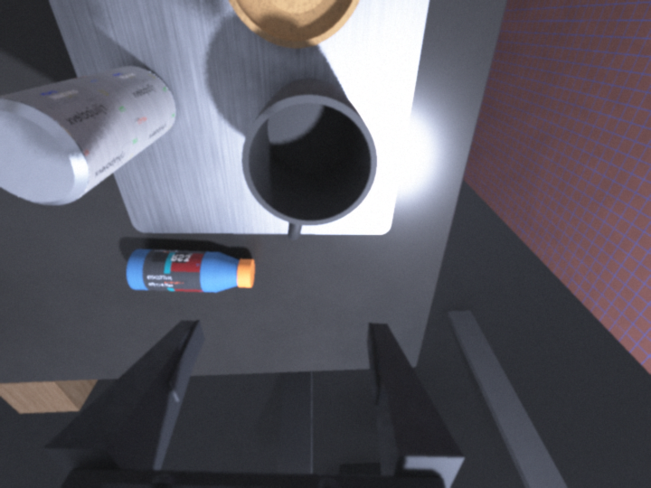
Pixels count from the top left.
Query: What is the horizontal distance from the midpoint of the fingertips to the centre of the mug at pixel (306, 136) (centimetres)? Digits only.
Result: 2
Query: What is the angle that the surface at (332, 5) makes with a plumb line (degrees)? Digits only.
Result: 54
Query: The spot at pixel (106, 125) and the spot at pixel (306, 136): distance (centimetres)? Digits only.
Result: 15
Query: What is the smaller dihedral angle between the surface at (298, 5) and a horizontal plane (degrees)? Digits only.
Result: 0
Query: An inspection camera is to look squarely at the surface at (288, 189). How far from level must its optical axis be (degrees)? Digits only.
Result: 2
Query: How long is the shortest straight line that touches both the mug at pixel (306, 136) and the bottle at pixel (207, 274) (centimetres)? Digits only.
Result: 8
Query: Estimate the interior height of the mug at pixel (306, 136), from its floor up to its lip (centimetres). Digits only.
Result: 8
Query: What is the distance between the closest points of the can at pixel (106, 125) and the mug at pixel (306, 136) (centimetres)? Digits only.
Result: 7
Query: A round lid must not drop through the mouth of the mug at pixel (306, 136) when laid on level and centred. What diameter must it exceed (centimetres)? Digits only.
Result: 8
